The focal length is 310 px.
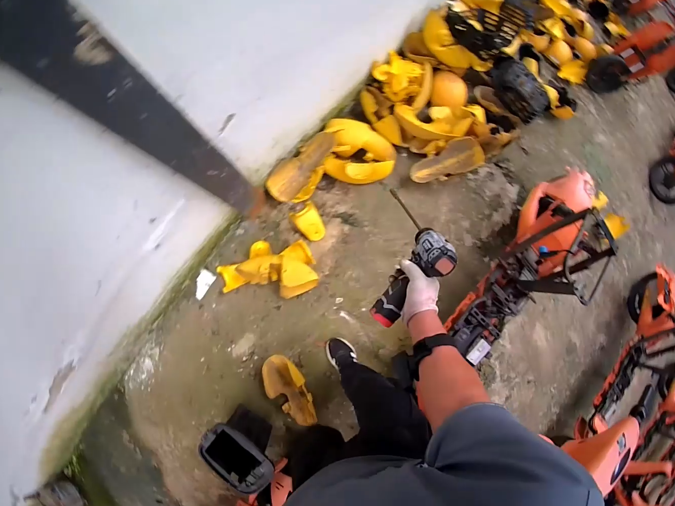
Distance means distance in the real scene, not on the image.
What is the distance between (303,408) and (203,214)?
0.887 metres

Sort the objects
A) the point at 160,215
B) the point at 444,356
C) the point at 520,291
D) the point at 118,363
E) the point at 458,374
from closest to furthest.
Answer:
the point at 458,374 → the point at 444,356 → the point at 160,215 → the point at 520,291 → the point at 118,363

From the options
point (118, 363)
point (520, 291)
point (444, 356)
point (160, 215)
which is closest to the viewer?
point (444, 356)

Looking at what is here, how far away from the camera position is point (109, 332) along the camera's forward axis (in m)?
0.926

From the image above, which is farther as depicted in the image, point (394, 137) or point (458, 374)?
point (394, 137)

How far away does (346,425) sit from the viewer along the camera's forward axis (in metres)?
1.243

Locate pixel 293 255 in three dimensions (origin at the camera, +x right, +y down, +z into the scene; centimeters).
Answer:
(-18.2, 0.9, 129.3)

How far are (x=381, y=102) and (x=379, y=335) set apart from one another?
3.346 feet

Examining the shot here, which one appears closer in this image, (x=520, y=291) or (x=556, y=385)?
(x=520, y=291)

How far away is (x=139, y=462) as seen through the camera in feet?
3.952

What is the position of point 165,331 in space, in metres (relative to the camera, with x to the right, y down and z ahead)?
(-0.814, 0.378, 1.293)

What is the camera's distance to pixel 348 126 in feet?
4.046

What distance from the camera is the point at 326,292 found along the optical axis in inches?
51.08

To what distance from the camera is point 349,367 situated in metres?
1.183

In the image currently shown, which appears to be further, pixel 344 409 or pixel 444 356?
pixel 344 409

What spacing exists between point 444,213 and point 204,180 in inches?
38.60

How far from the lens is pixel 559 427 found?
1197 millimetres

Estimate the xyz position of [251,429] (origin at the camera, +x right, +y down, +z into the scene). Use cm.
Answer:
(-34.1, 72.1, 108.5)

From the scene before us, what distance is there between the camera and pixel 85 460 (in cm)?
118.3

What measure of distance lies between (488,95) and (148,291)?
170.7 cm

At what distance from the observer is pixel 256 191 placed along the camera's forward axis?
1220 mm

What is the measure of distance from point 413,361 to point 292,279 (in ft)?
2.583

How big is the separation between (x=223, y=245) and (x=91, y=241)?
2.457 feet
